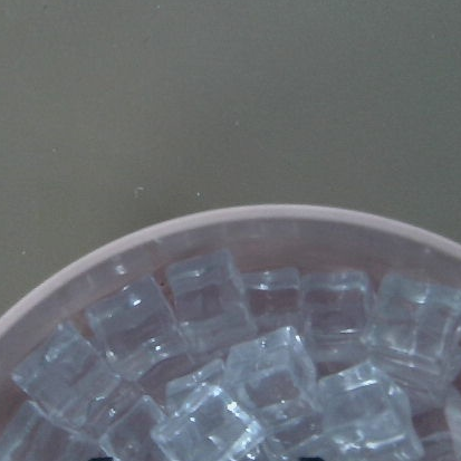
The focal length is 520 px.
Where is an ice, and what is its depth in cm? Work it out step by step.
Position in the image: (207, 284)
Edges: (197, 258), (223, 348)
Apparent size = sqrt((223 - 197)**2 + (348 - 258)**2) = 94 px
Physical size ~ 3.0 cm
Distance from the camera = focal length * physical size / apparent size = 520 * 3.0 / 94 = 16.6 cm
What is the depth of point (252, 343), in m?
0.162
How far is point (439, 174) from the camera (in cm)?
22.5
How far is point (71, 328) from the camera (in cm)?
15.9
